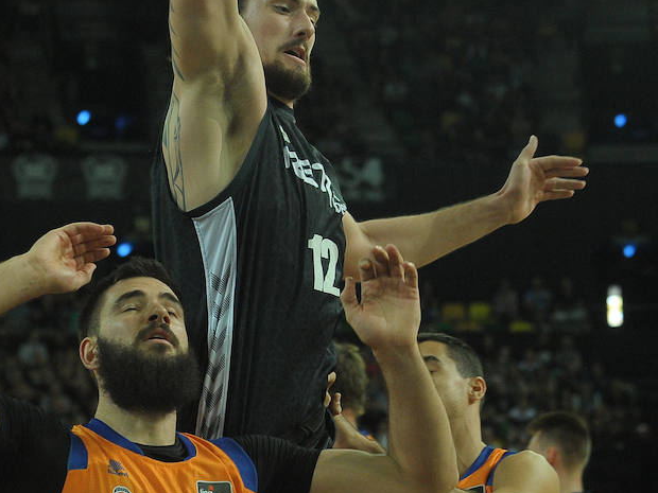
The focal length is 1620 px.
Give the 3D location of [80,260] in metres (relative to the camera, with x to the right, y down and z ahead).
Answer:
(-0.59, 0.03, 3.78)

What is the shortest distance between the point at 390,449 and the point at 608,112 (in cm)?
2315

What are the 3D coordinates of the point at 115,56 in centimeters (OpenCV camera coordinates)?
(-345, -307, 2589)

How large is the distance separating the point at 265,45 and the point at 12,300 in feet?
3.68

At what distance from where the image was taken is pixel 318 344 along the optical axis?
14.0 ft

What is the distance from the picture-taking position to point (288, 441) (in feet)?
13.8

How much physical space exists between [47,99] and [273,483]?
22.3m

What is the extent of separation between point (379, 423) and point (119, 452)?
56.1 feet

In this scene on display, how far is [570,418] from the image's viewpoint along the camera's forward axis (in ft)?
24.5

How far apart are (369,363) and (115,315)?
17.2 m

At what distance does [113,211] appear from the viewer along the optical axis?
72.4 feet

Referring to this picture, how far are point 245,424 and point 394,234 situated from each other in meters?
1.29

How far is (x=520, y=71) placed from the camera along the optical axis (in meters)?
27.0

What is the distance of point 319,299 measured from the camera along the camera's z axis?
427cm

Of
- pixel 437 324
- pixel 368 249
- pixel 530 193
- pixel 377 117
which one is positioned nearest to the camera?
pixel 368 249

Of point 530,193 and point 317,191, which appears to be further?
point 530,193

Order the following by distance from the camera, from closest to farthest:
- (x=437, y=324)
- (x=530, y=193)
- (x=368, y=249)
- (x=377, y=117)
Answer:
1. (x=368, y=249)
2. (x=530, y=193)
3. (x=437, y=324)
4. (x=377, y=117)

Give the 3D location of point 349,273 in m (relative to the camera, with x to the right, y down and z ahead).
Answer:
(0.05, 0.06, 3.87)

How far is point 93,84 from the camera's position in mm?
25502

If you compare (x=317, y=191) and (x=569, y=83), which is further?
(x=569, y=83)

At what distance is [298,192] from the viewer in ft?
14.0

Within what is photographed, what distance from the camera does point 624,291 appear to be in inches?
962

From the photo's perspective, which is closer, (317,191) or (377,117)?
(317,191)
